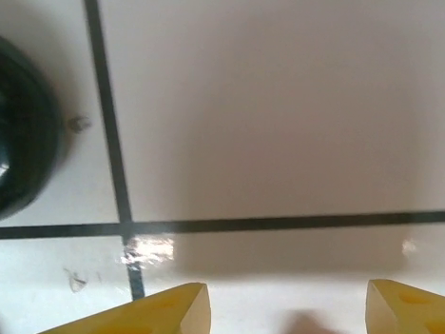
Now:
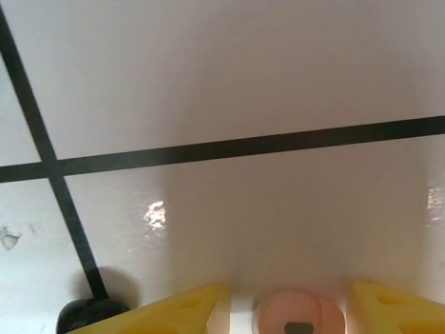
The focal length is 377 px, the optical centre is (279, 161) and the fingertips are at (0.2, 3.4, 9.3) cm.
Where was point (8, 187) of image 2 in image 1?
[86, 241]
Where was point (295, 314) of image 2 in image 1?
out of view
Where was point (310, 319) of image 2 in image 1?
out of view
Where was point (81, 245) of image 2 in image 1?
[137, 292]
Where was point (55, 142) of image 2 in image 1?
[133, 208]
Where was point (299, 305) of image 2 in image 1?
out of view
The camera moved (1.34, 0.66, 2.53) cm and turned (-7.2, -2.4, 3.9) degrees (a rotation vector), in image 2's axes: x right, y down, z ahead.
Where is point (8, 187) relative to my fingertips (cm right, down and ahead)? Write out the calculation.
Match in image 1: (86, 241)
Lens distortion: small
With the camera's turn undone = (86, 241) rotated by (7.2, 2.4, -3.9) degrees = (113, 203)
Disparity in x = 113 - 8 = 105 px
Pixels from centre = 113 - 279 = -166 px
Depth = (focal length * move right - pixels from centre * move ahead) / disparity = (377 * 1.34 - (-166) * 2.53) / 105 = (505.18 - (-419.98)) / 105 = 925.16 / 105 = 8.8 cm
Right of the camera = (x - centre x) * depth / focal length = (8 - 279) * 8.8 / 377 = -6.3 cm
Down from the camera = (y - centre y) * depth / focal length = (187 - 161) * 8.8 / 377 = 0.6 cm
From the fingertips = (right, down, depth) - fingertips = (-6.3, 0.6, 8.8) - (0.2, 3.4, 9.3) = (-6.5, -2.8, -0.5) cm
Is that point where the fingertips would close? no
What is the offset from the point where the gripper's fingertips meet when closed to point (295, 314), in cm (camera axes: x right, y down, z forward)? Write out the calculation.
Match in image 1: out of view, so can't triangulate
Estimated depth: about 8.5 cm
Right of the camera = (x - centre x) * depth / focal length = (295 - 279) * 8.5 / 377 = 0.4 cm
Down from the camera = (y - centre y) * depth / focal length = (314 - 161) * 8.5 / 377 = 3.4 cm
From the fingertips = (right, down, depth) - fingertips = (0.4, 3.4, 8.5) - (0.2, 3.4, 9.3) = (0.2, 0.0, -0.8) cm
Is that point where the fingertips would close? yes
